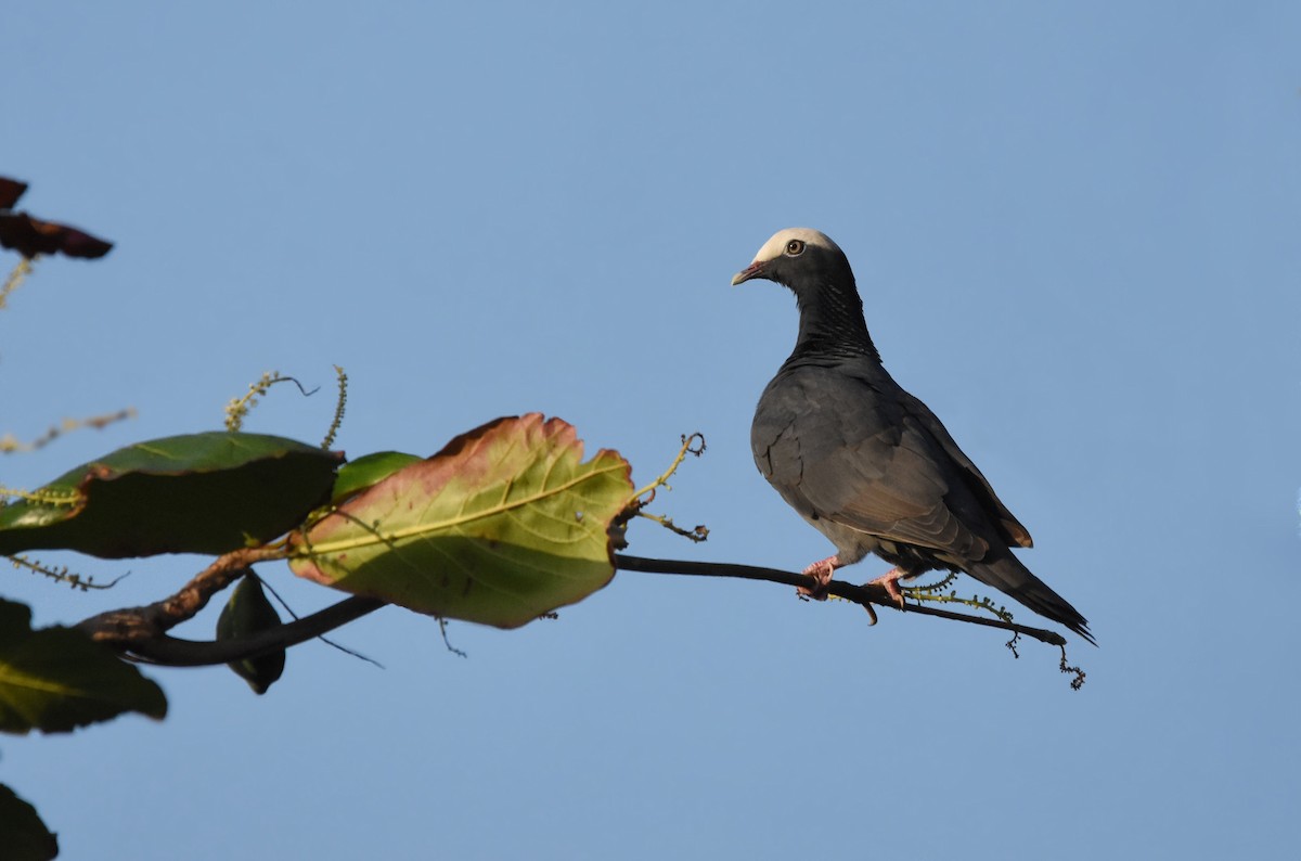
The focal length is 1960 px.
**Would the green leaf at <477, 527> make it through a 5 cm-wide passage?
1) Yes
2) No**
2

**What depth does the camera see the tree branch at <226, 572> at?
1) 54.6 cm
2) 116.5 cm
3) 79.8 cm**
2

**Tell me how long the green leaf at <477, 527> is, end to end.
1) 20.8 cm
2) 14.1 cm**
1

**length the tree branch at <226, 572> please
1) 57.1 cm
2) 32.6 cm**
1

**Taking depth into account, what's the distance between the tree branch at <226, 572> and the green leaf at <477, 527>?
1) 69.2 cm
2) 32.4 cm
3) 147.8 cm
4) 15.2 cm**
4

**What's the distance from my viewpoint to the green leaf at <477, 527>?
1) 1076.0 cm
2) 245.0 cm
3) 513.4 cm
4) 116.9 cm**
4

